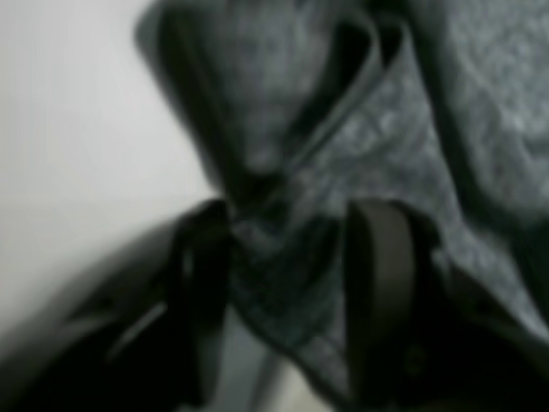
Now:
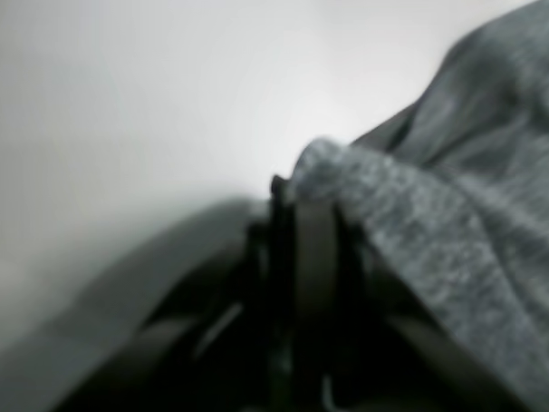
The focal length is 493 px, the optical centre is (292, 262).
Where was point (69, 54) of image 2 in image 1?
out of view
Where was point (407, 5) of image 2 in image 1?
out of view
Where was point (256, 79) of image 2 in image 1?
out of view
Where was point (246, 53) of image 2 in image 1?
out of view
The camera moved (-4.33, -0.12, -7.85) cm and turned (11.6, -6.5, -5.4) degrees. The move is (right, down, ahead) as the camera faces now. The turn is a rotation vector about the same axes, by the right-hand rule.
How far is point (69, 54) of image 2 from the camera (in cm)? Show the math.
Match in image 1: out of view, so can't triangulate
Depth by eye ≈ 16.5 cm
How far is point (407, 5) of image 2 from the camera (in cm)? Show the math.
Match in image 1: out of view, so can't triangulate
Depth by eye ≈ 22.3 cm
